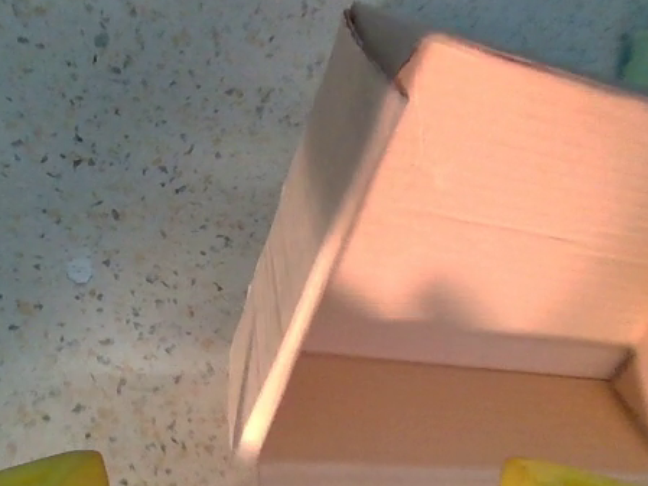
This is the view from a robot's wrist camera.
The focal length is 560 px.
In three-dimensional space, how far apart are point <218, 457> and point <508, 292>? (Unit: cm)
10.6 cm

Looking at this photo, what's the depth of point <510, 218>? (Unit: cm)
15.8 cm

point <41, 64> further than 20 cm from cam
no

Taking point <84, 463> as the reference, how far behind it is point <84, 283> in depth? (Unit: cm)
8.2 cm

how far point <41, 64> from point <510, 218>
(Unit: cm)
14.2 cm

